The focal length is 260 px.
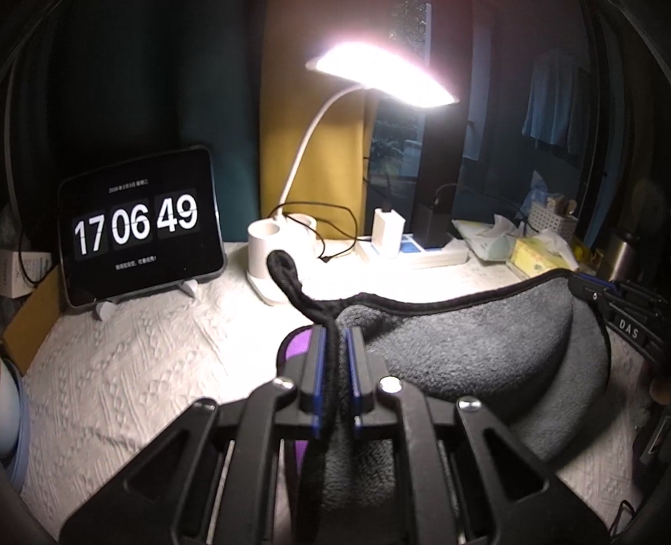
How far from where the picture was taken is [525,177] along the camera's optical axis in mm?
1519

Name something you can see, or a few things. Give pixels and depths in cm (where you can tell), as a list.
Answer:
- towel (482,348)
- white-covered table (126,377): 17.5 cm

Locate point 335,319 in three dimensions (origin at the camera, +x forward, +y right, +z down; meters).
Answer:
(0.134, 0.001, 0.026)

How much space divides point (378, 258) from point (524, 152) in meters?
2.027

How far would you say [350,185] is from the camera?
34.7cm

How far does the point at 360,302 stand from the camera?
0.139 meters

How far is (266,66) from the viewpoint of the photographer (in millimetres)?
236

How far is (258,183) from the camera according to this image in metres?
0.355

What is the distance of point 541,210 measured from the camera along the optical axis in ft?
1.314

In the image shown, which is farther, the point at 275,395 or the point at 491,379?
the point at 491,379

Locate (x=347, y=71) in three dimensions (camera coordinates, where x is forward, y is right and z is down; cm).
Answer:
(13.3, 0.9, -13.2)

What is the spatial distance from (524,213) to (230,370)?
2.044 ft

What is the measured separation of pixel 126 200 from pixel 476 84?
2548 mm

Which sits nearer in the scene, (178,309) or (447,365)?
(447,365)

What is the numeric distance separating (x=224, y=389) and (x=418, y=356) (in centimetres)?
16.6

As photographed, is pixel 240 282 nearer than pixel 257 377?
No

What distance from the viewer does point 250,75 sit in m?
0.250

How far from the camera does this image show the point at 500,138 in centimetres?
162.4
